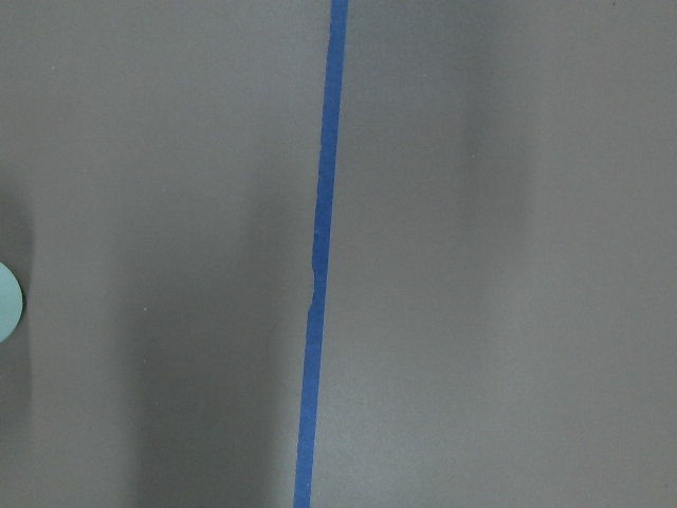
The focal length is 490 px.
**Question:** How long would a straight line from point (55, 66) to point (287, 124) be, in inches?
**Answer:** Around 5.7 inches.

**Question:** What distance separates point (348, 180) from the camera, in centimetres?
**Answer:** Around 29.1 centimetres.

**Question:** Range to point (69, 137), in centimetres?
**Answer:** Around 29.3 centimetres.

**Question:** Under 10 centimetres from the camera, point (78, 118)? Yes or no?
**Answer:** No.

